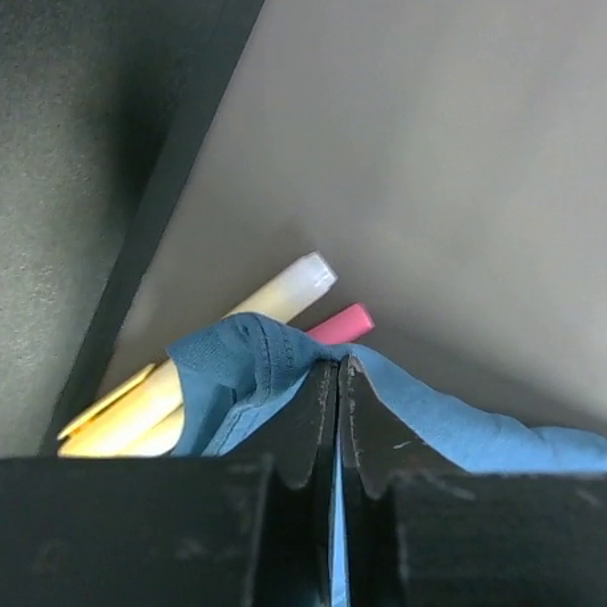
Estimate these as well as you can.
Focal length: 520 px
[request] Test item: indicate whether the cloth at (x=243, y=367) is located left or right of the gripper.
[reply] Left.
